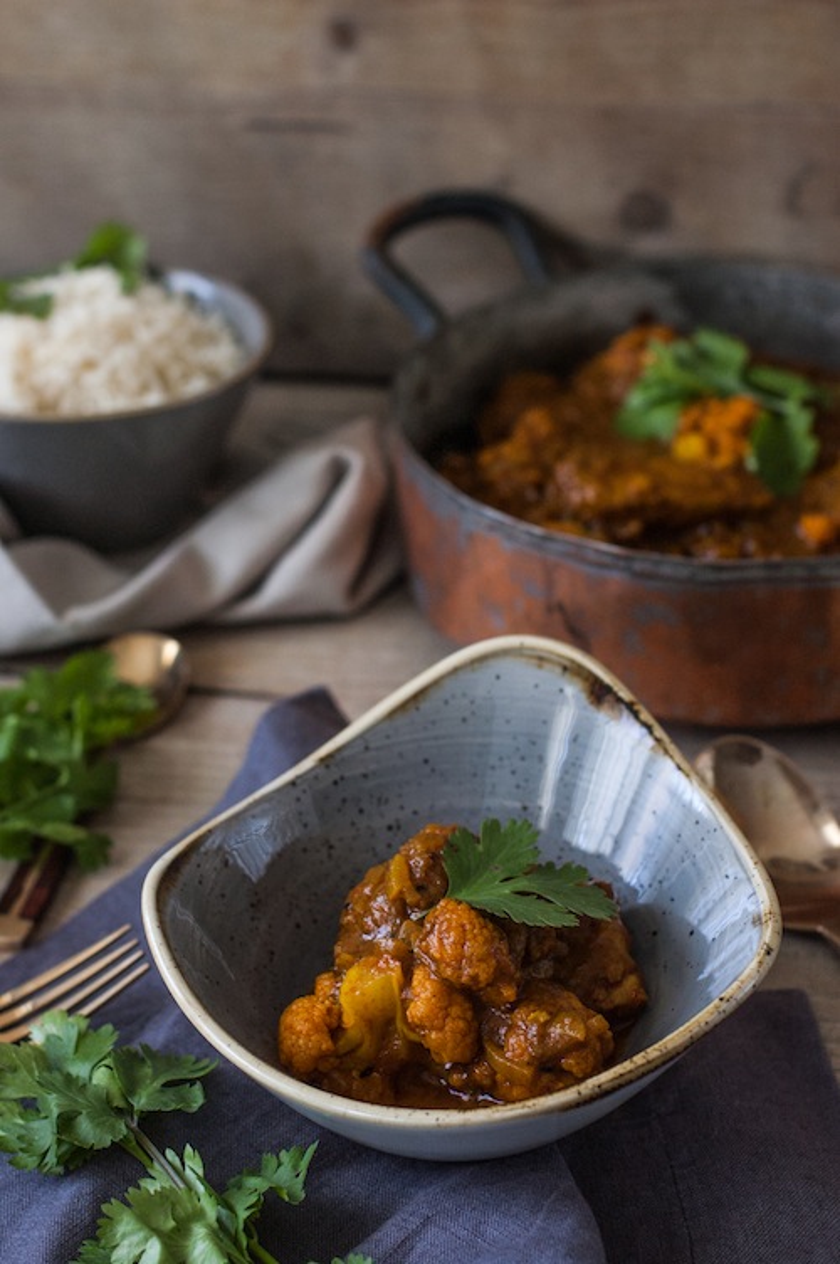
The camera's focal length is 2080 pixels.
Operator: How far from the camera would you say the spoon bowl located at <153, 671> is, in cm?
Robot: 76.2 centimeters.
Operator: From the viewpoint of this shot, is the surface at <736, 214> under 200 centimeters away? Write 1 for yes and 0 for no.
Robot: 1
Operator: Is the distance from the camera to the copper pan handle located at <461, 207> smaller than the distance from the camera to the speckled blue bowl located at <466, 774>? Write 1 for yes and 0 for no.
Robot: 0
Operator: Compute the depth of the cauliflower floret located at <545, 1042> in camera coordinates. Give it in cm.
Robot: 55.2 centimeters.
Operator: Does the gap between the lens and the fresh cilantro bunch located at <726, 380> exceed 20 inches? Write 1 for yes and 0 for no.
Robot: 1
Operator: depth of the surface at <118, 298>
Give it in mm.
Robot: 851 millimeters.
